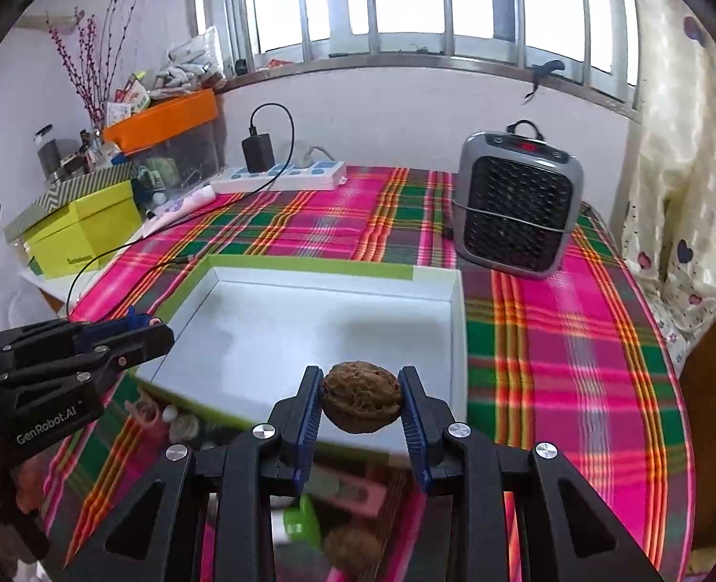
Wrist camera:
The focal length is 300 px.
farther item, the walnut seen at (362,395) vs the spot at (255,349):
spot at (255,349)
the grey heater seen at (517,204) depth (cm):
21.8
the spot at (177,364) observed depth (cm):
21.1
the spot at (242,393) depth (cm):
19.3
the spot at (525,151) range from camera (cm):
19.2
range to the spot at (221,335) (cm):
23.3
